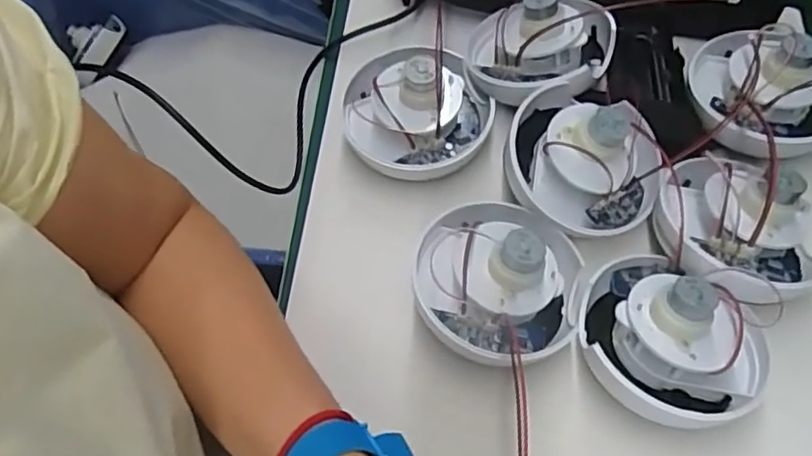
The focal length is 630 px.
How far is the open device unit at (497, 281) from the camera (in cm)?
38.4
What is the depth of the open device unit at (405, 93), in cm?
45.5
